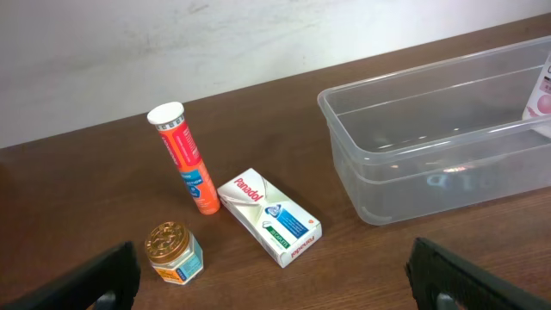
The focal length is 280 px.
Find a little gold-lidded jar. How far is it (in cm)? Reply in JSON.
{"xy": [173, 249], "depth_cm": 24.3}
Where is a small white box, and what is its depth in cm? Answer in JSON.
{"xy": [284, 227], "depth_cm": 26.7}
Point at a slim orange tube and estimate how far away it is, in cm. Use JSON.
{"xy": [165, 116], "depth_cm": 25.5}
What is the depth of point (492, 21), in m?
0.625
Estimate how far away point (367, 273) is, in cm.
24.3
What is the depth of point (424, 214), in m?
0.270
